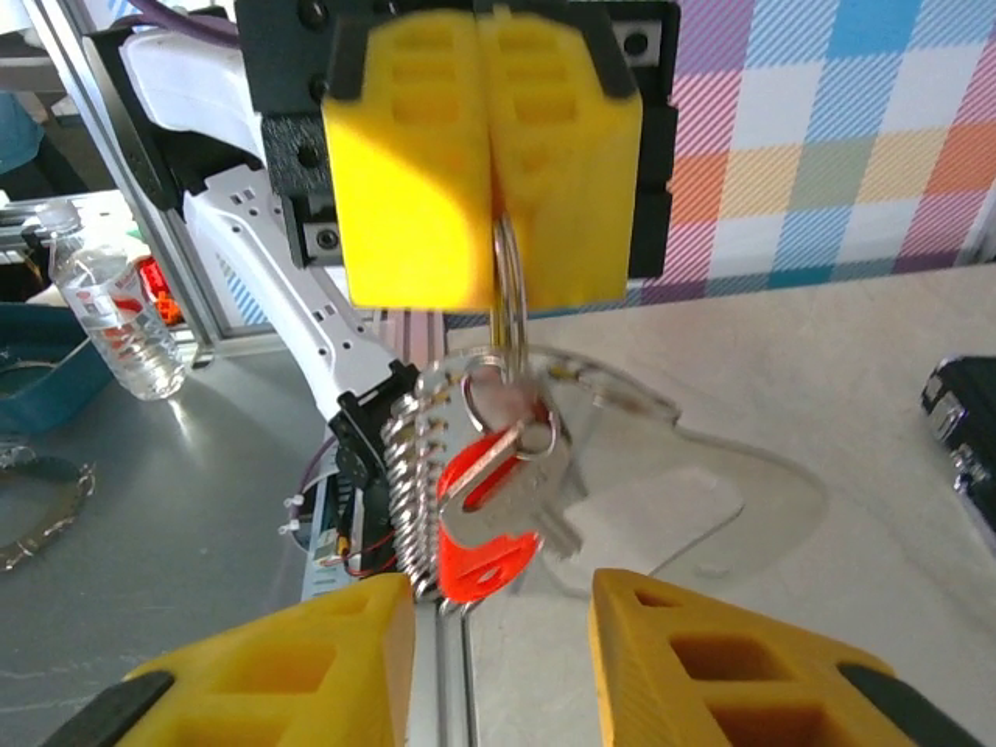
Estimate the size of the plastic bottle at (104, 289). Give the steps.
Actual size: about 22.8 cm
Edges: (48, 204), (172, 392)
Apparent size = sqrt((172 - 48)^2 + (392 - 204)^2) = 225 px
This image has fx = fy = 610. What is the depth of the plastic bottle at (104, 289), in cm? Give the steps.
Depth = focal length * actual size / apparent size = 610 * 22.8 / 225 = 61.8 cm
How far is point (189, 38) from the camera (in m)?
0.359
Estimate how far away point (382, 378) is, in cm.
45.9
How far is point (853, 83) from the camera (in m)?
0.660
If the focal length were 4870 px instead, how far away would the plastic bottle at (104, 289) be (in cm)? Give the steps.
Depth = focal length * actual size / apparent size = 4870 * 22.8 / 225 = 493.5 cm
